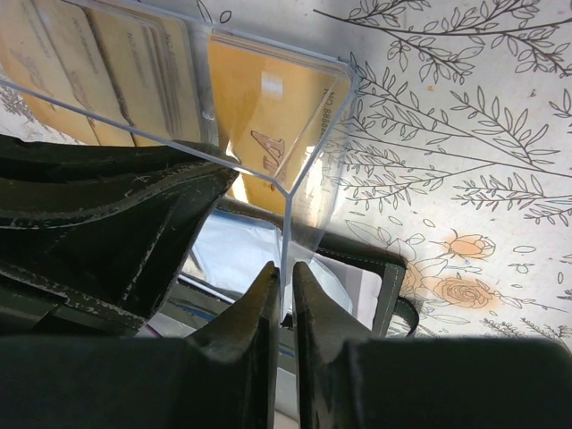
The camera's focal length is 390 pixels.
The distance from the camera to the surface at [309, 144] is 0.16 meters.
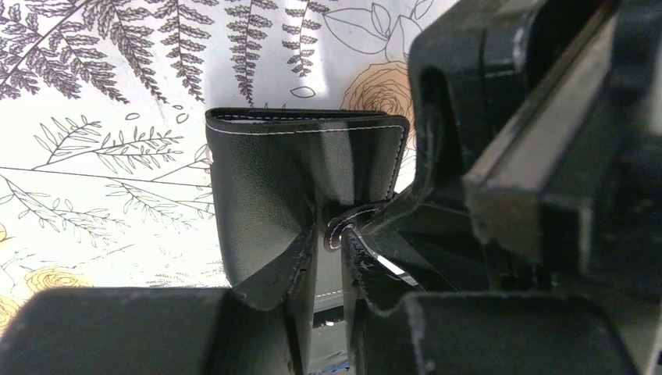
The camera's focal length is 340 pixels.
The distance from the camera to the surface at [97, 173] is 0.13 meters.
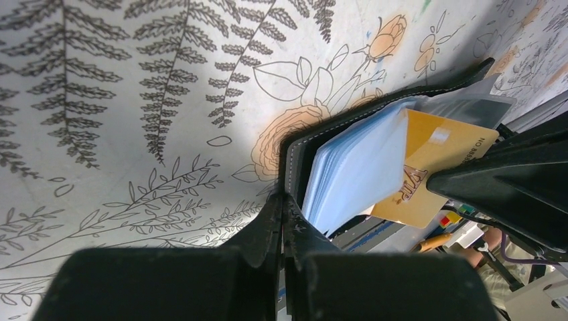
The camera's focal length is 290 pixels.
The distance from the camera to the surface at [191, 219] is 0.12 meters.
